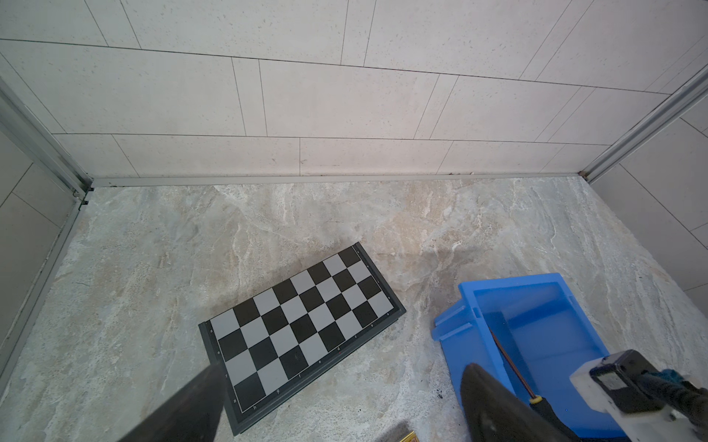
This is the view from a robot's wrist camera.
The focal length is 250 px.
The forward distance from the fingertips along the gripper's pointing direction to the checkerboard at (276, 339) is 159 millimeters.
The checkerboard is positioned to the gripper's left.
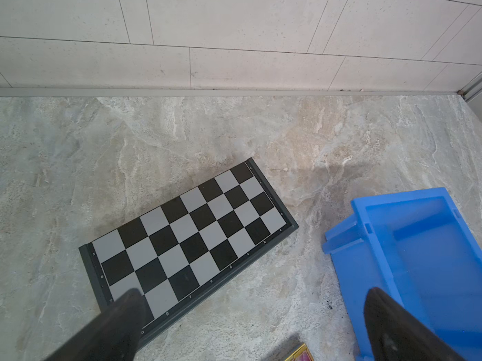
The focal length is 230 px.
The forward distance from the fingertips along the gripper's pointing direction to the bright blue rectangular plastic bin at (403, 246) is 213 millimeters.
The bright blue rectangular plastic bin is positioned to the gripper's right.
